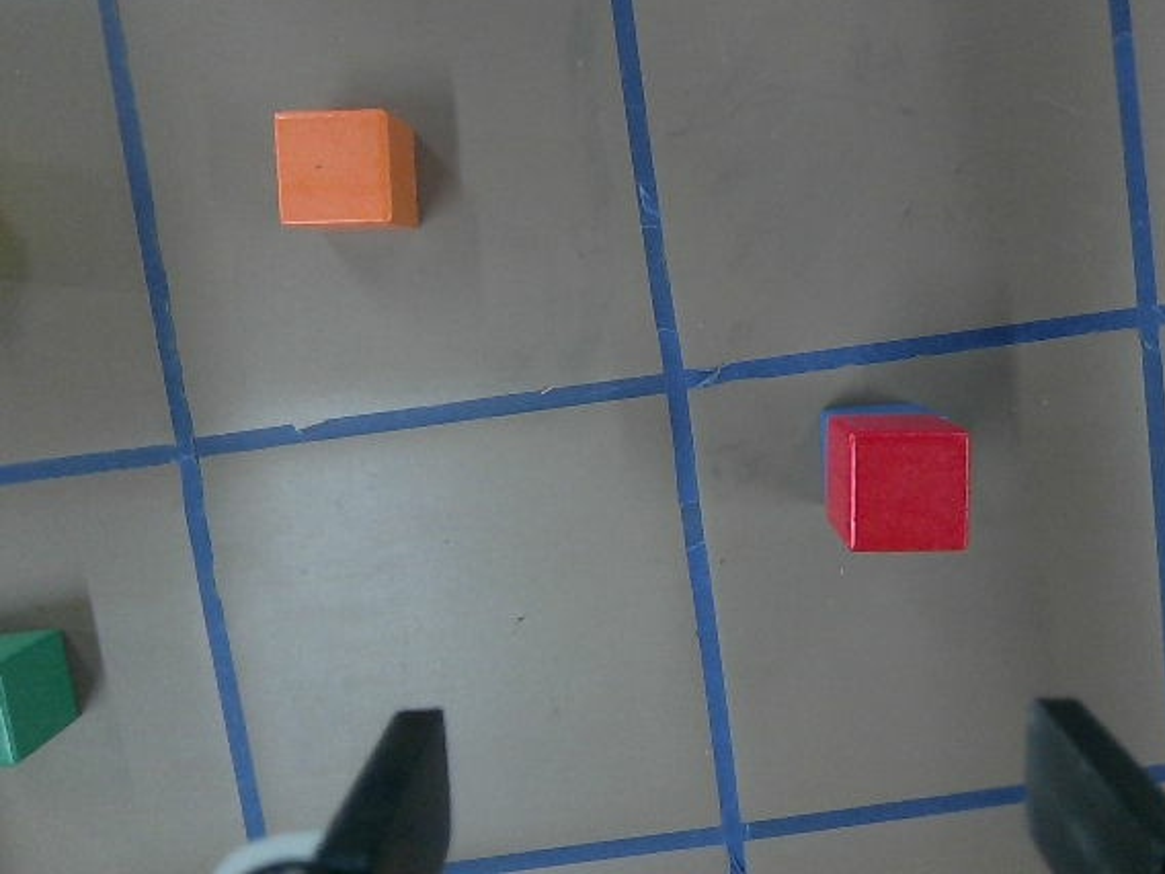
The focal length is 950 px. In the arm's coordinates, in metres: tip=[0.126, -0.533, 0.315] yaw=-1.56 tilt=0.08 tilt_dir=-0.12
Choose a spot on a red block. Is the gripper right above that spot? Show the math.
Red block: pixel (895, 462)
Spot straight below the gripper: (680, 475)
Gap right in the image ≈ 0.083 m
Gap up in the image ≈ 0.017 m
Image right, in the arm's axes = (cos(yaw), sin(yaw)) = (cos(-1.56), sin(-1.56)) = (0.011, -1.000)
Image up, in the arm's axes = (-sin(yaw), cos(yaw)) = (1.000, 0.011)
Move = gap right · image right + gap up · image up = 0.083 · (0.011, -1.000) + 0.017 · (1.000, 0.011) = (0.018, -0.083) m
Target = tip + move = (0.126, -0.533) + (0.018, -0.083) = (0.144, -0.616) m
Distance to move = √(0.018² + (-0.083)²) = 0.085 m
Lined up (within 0.02 m)? 0.085 ≥ 0.02, so no
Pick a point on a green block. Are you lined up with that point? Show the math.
Green block: pixel (37, 704)
Spot straight below the gripper: (680, 475)
Gap right in the image ≈ -0.314 m
Gap up in the image ≈ -0.103 m
Image right, in the arm's axes = (cos(yaw), sin(yaw)) = (cos(-1.56), sin(-1.56)) = (0.011, -1.000)
Image up, in the arm's axes = (-sin(yaw), cos(yaw)) = (1.000, 0.011)
Move = gap right · image right + gap up · image up = -0.314 · (0.011, -1.000) + (-0.103) · (1.000, 0.011) = (-0.106, 0.313) m
Target = tip + move = (0.126, -0.533) + (-0.106, 0.313) = (0.020, -0.220) m
Distance to move = √((-0.106)² + 0.313²) = 0.330 m
Lined up (within 0.02 m)? 0.330 ≥ 0.02, so no
